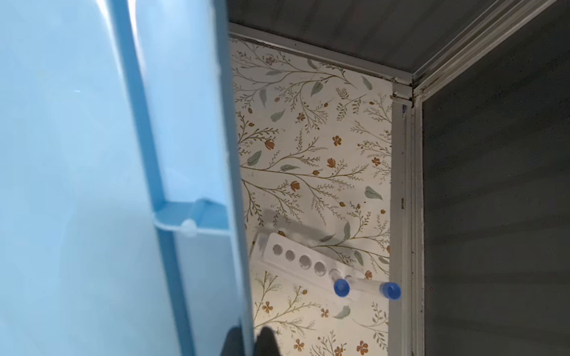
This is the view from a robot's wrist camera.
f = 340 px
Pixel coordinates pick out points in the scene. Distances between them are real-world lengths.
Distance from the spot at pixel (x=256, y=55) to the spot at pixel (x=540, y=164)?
16.8 in

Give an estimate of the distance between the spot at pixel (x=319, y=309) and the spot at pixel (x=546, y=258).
10.8 in

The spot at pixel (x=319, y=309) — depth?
19.7 in

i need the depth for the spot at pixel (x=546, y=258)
16.3 in

